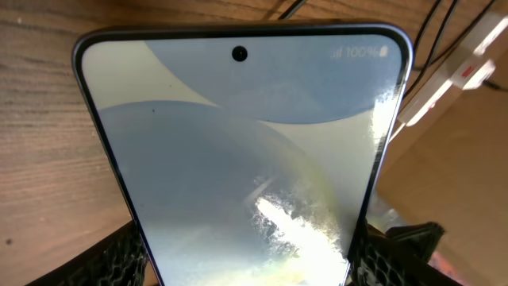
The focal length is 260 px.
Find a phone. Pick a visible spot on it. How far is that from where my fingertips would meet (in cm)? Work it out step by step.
Where the fingertips would meet: pixel (252, 234), depth ≈ 9.5 cm
Phone: pixel (244, 111), depth ≈ 6.5 cm
Ahead = object depth - fingertip depth = 6.5 - 9.5 = -3.0 cm
Right of the fingertips ≈ -0.2 cm
Down from the fingertips ≈ -4.2 cm
Distance = √(ahead² + right² + down²) = √((-3.0)² + (-0.2)² + (-4.2)²) = 5.2 cm
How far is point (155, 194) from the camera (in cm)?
7.8
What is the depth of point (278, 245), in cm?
8.9
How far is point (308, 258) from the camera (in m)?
0.092
